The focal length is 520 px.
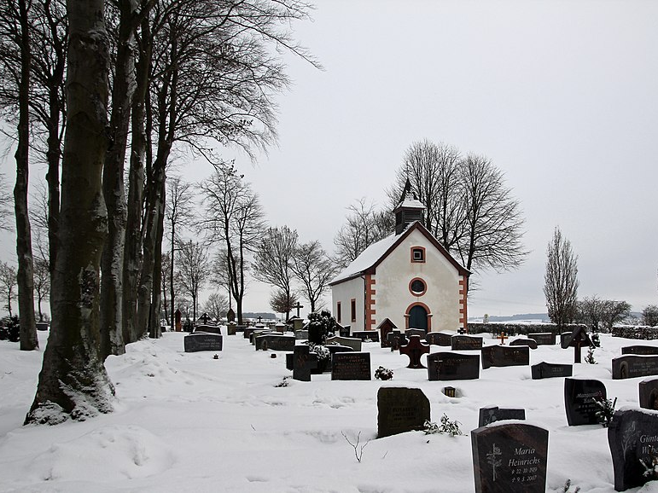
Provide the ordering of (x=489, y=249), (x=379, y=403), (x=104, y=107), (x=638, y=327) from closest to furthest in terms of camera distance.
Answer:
1. (x=379, y=403)
2. (x=104, y=107)
3. (x=638, y=327)
4. (x=489, y=249)

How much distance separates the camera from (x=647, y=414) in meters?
4.96

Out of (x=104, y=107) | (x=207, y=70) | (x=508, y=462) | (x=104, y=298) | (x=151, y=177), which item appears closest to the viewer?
(x=508, y=462)

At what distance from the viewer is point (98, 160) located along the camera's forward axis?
7.84m

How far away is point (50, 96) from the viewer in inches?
631

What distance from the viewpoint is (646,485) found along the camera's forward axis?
185 inches

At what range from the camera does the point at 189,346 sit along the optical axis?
18326 millimetres

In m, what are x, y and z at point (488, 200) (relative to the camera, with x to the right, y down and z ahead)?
(11.59, -3.31, 37.62)

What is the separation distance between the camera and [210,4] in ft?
40.5

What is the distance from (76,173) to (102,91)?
138 centimetres

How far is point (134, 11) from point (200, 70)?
5.97m

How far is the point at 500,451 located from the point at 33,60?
17399 millimetres

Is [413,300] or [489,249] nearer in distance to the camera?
[413,300]

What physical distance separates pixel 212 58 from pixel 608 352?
52.4 ft

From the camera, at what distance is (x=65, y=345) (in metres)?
7.31

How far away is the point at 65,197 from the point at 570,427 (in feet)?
25.7

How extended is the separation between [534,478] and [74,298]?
6.27m

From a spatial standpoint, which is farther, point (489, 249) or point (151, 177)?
point (489, 249)

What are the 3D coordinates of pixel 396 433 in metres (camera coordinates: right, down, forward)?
(0.87, 2.41, 6.67)

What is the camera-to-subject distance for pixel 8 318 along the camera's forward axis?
84.5 feet

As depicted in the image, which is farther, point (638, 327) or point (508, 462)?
point (638, 327)

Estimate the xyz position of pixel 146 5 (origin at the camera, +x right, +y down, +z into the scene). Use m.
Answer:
(-3.69, -4.87, 10.51)

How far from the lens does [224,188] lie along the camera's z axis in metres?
36.6
